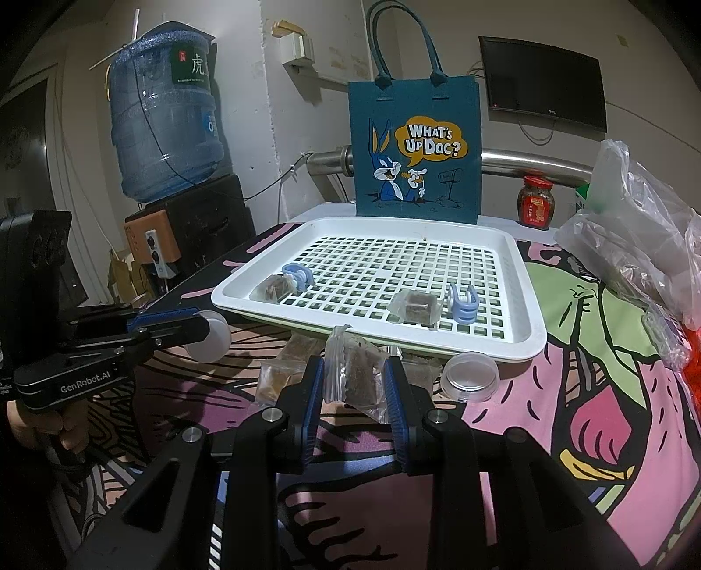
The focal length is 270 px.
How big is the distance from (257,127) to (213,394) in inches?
22.70

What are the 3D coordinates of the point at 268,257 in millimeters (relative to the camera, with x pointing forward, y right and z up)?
(332, -108, 48)

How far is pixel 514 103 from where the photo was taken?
988 mm

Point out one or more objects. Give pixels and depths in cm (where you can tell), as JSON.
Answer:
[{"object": "jar", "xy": [535, 202], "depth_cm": 41.4}, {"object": "clear round container", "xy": [471, 376]}, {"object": "water jug", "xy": [164, 114]}, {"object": "tray", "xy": [532, 325], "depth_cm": 17.1}, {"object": "blue clip", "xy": [297, 275], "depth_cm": 28.0}]

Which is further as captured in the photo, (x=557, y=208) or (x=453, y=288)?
(x=557, y=208)

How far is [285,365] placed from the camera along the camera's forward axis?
0.620ft

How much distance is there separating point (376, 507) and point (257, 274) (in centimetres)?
27.8

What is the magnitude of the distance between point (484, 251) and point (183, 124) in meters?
0.57

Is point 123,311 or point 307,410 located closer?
point 307,410

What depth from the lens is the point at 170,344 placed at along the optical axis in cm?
14.0

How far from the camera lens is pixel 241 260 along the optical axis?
0.41 m

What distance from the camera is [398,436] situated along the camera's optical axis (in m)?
0.08

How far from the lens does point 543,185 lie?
393mm

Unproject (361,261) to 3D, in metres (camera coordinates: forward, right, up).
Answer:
(0.337, 0.012, 0.041)

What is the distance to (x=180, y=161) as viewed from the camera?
0.40m

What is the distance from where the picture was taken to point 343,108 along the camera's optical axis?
2.403 ft

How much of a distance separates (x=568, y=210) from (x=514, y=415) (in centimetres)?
171.7

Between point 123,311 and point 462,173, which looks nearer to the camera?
point 123,311
